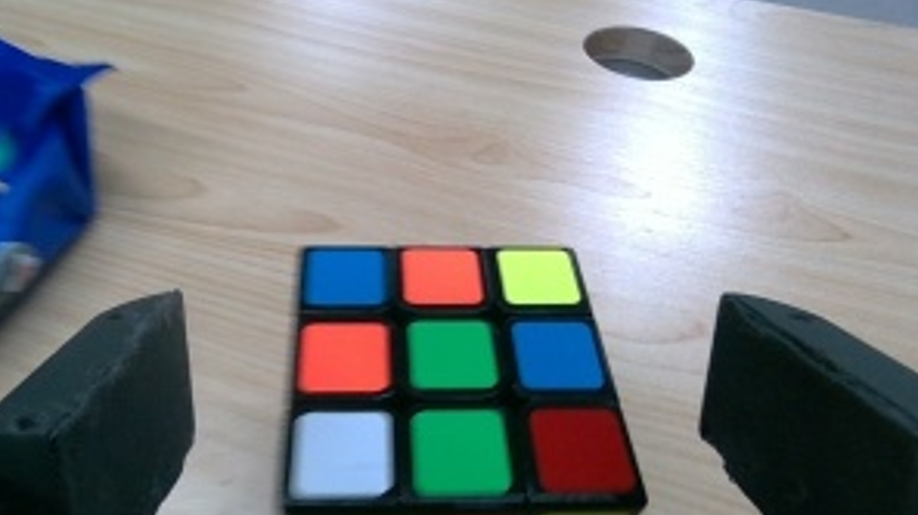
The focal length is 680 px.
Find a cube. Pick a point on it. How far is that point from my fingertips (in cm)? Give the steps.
Where the fingertips would meet: at (445, 340), depth ≈ 11.2 cm
Cube: at (463, 488), depth ≈ 8.7 cm
Forward = object depth − fingertip depth = 8.7 − 11.2 = -2.5 cm
Right of the fingertips ≈ 0.0 cm
Down from the fingertips ≈ 1.7 cm
Straight-line distance = √(forward² + right² + down²) = √((-2.5)² + 0.0² + 1.7²) = 3.0 cm
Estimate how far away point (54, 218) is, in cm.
19.5
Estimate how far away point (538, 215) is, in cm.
22.9
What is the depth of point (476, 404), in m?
0.094
